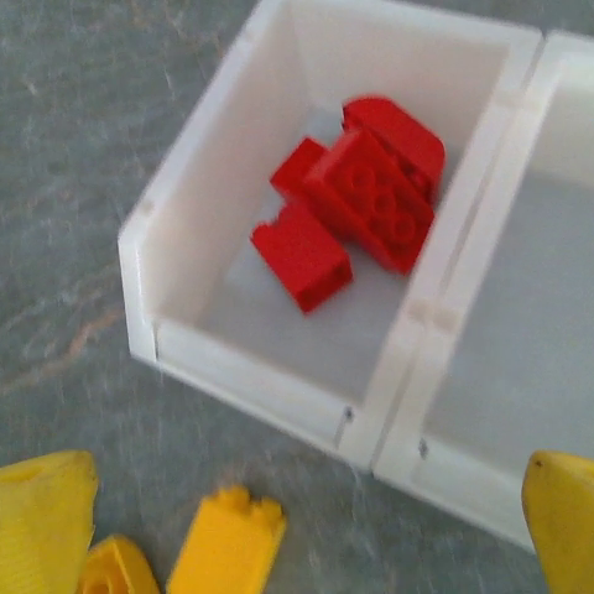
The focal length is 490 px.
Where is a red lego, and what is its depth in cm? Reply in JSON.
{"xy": [311, 265], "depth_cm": 21.9}
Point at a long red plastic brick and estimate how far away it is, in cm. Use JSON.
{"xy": [418, 149], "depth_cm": 22.7}
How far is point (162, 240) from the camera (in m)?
0.20
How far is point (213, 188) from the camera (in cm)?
21.9
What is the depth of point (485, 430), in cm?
21.6
